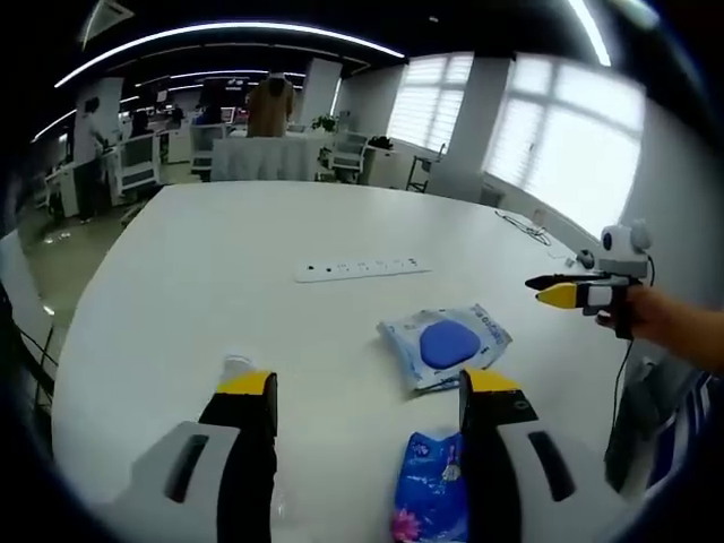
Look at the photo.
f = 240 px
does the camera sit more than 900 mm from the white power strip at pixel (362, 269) no
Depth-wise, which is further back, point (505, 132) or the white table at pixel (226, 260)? point (505, 132)
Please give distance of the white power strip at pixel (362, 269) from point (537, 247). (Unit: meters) 1.030 m
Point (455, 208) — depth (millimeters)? 1077 mm
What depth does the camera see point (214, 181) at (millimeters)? 776 mm
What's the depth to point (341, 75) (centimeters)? 463.6 cm
